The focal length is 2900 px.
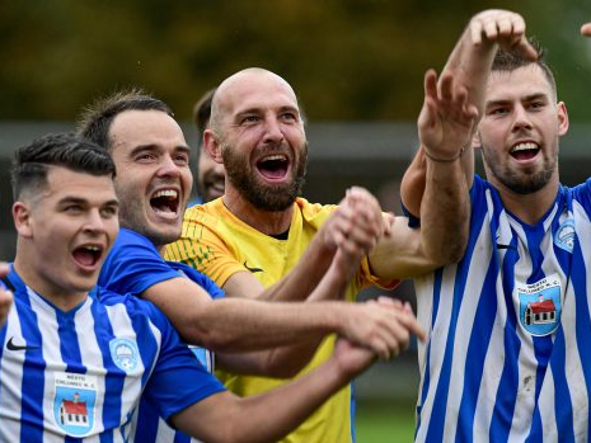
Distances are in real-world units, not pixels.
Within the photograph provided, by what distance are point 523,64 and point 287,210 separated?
1.58m

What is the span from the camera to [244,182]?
12578mm

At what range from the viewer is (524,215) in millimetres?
11695

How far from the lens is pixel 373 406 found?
112 ft

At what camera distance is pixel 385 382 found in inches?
1339

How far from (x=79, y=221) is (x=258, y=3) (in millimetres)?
34641

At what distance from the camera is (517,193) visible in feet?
38.0

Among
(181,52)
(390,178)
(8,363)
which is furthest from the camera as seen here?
(181,52)

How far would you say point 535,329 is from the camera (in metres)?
11.4

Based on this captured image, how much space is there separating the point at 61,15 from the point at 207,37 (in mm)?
2988

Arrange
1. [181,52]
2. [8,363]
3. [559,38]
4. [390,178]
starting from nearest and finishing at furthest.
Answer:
1. [8,363]
2. [390,178]
3. [181,52]
4. [559,38]

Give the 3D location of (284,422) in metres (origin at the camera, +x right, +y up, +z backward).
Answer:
(-0.04, -0.69, -10.01)

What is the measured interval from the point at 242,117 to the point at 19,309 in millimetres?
2659

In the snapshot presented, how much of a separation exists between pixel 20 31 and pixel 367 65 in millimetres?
5726

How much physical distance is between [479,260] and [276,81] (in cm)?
159

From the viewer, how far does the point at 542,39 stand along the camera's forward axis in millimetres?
48968

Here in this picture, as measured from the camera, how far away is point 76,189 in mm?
10219

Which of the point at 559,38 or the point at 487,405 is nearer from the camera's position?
the point at 487,405

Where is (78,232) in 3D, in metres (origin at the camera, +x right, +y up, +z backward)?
(-0.76, -0.04, -10.08)

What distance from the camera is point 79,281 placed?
33.2 feet

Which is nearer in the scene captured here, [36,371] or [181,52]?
[36,371]

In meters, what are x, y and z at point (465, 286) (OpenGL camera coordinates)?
(0.68, -0.26, -11.58)

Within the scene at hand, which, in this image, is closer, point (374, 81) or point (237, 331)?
point (237, 331)
